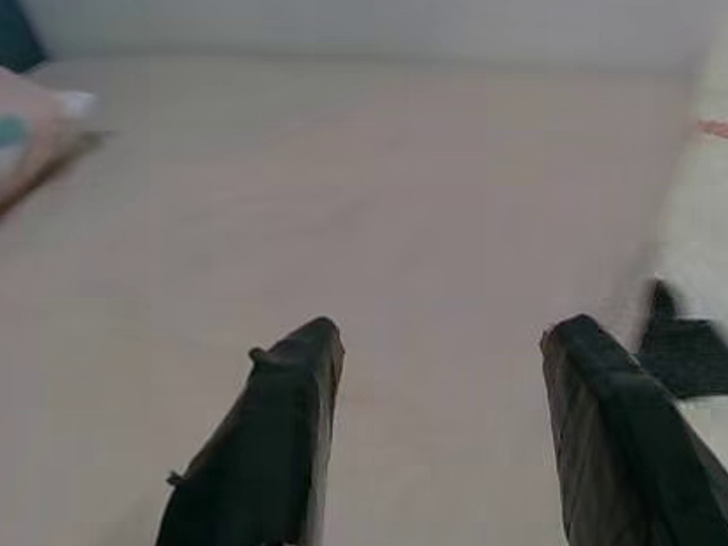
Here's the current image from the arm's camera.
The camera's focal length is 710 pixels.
> Where along the depth axis is the spot at <11, 137>, counting from the camera?
89.4 centimeters
> please estimate depth for the spot at <382, 198>
78.6 centimeters
> Which lies at the greater depth: the spot at <312, 347> or the spot at <552, 109>?
the spot at <552, 109>
> Estimate the camera's range to the spot at <566, 46>.
89.2 centimeters
> So how far away from us is the spot at <298, 219> in this picture?
79.0 centimeters
> Where along the depth axis is the spot at <601, 37>, counting from the camera?
86.6 centimeters
> Tell me the distance between the spot at <298, 219> and the spot at <566, 46>.
41.0 centimeters
